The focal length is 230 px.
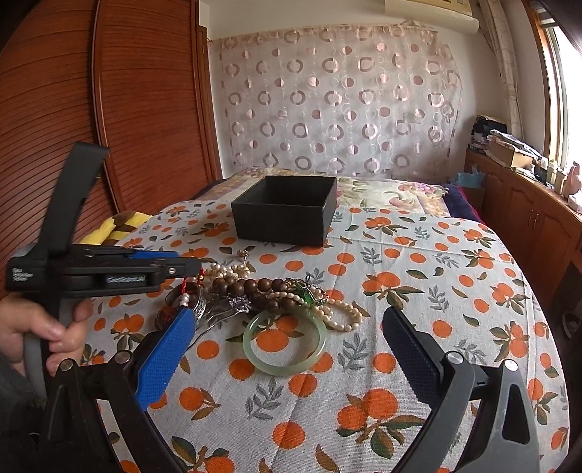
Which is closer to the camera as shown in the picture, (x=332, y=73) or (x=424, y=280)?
(x=424, y=280)

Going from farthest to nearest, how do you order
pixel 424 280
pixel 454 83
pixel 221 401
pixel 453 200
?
1. pixel 454 83
2. pixel 453 200
3. pixel 424 280
4. pixel 221 401

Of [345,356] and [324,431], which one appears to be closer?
[324,431]

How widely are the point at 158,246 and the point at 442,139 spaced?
222.9cm

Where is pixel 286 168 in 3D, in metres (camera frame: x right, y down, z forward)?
(-0.048, -0.675, 2.240)

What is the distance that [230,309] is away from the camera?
0.707ft

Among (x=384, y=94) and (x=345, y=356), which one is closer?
(x=345, y=356)

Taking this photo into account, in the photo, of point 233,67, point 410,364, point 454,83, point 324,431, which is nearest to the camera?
point 410,364

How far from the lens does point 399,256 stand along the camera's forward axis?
0.268 metres

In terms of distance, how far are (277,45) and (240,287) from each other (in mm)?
2304

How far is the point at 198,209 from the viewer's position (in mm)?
451

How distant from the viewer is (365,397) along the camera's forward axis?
13.0cm

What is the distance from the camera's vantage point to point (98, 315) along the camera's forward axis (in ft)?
0.663

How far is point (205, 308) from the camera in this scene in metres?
0.216

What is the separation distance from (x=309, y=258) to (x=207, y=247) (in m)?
0.148

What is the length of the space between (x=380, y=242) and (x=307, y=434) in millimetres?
250

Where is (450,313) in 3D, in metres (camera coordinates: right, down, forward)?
(0.158, 0.075, 0.180)

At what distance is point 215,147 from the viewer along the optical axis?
7.300 feet

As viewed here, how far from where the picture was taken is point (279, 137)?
2.095 meters

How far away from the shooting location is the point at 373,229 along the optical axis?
0.330 metres

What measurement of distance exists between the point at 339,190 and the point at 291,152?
1.121 m

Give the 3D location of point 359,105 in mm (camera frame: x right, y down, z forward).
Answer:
(602, -1157, 1745)

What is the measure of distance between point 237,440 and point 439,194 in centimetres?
141.3
